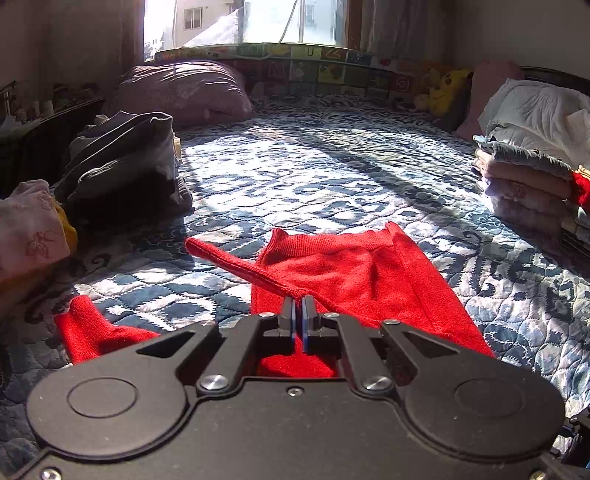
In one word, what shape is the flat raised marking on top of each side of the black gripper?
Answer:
Oval
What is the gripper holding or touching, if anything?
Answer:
A red knitted garment
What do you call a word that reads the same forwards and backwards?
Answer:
A palindrome
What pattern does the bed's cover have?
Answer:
It is quilted, with a blue and white pattern that includes dark curling scrolls.
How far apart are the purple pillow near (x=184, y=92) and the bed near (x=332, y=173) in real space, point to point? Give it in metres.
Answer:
0.796
